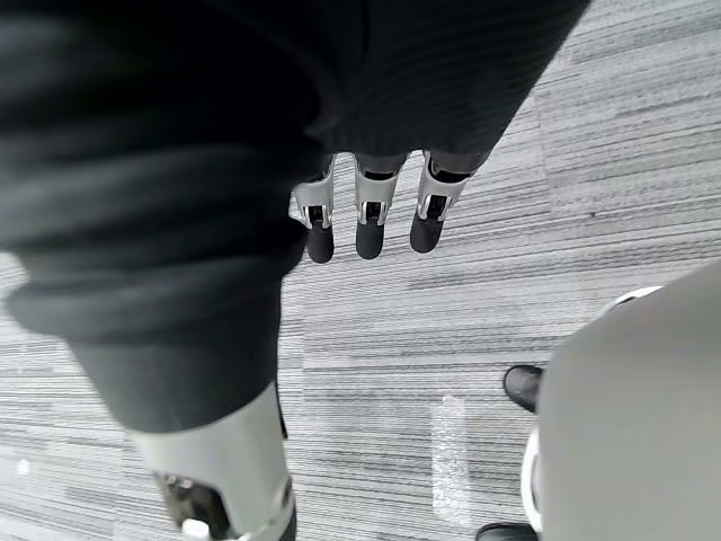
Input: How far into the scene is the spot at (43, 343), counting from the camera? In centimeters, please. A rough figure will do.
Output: 101 cm.
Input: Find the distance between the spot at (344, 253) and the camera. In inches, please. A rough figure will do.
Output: 27 in.
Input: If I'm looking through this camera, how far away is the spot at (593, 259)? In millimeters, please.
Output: 524 mm.
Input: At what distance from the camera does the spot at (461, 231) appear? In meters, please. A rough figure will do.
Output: 0.61 m.
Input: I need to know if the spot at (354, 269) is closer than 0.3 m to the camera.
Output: No.
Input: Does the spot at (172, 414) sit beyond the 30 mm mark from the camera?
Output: Yes.
